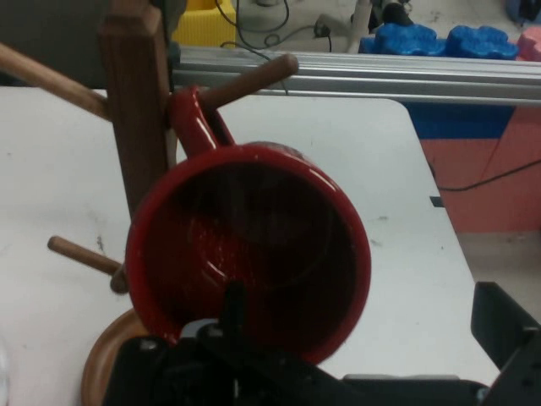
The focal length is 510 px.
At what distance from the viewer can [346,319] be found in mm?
206

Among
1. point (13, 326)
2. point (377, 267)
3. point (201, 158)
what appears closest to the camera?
point (201, 158)

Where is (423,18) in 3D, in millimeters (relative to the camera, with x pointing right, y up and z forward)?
(650, 784, 2194)

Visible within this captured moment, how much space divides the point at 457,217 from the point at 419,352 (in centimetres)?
91.9

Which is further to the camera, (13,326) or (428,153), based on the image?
(428,153)

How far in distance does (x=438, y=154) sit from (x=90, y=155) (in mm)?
779

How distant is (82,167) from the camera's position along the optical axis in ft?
1.973

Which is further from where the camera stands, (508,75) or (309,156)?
(508,75)

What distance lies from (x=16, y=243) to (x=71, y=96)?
356mm

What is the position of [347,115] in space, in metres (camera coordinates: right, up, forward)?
(0.106, 0.121, 0.712)

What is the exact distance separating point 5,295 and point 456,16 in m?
2.213

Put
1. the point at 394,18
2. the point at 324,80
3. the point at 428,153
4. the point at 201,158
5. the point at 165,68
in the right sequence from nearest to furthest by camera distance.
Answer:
1. the point at 201,158
2. the point at 165,68
3. the point at 324,80
4. the point at 428,153
5. the point at 394,18

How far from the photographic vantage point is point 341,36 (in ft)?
6.339

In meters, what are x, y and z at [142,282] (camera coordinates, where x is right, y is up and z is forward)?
(-0.051, -0.032, 0.203)

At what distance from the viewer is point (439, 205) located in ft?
1.957

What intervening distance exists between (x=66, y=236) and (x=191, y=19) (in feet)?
1.772

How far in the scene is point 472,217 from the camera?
1.310 m

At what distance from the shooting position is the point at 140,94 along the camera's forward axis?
0.680 feet

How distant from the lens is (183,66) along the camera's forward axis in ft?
2.866

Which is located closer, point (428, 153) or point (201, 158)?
point (201, 158)

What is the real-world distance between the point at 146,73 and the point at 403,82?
0.786 m

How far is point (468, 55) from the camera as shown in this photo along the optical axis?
100.6 centimetres

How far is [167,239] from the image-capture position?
230 mm
